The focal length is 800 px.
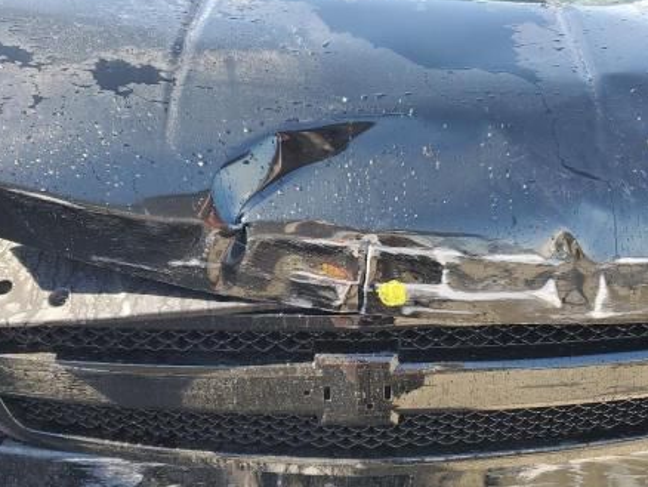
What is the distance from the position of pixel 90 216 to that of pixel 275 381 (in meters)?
0.43

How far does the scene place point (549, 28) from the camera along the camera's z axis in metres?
1.65

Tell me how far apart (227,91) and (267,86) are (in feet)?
0.24

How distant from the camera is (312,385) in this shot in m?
1.45

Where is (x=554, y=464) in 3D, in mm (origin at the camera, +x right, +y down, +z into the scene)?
(470, 451, 1603)

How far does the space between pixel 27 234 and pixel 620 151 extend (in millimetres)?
1036

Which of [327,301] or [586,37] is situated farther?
[586,37]

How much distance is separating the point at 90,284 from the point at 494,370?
74cm

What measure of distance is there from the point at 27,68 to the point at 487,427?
1.12m

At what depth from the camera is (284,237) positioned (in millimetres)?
1327

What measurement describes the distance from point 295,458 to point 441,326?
42 centimetres

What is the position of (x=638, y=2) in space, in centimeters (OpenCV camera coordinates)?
(78, -60, 195)

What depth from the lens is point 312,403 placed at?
1473mm

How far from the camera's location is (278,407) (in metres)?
1.50

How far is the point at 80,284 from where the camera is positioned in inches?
57.6

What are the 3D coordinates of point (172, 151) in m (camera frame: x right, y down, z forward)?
(-0.26, -0.16, 1.38)

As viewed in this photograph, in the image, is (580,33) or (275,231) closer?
(275,231)

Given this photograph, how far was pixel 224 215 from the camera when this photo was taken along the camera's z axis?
1.34m

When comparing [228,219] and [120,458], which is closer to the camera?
[228,219]

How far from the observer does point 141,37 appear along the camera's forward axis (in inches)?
62.4

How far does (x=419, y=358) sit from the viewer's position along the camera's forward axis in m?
1.44
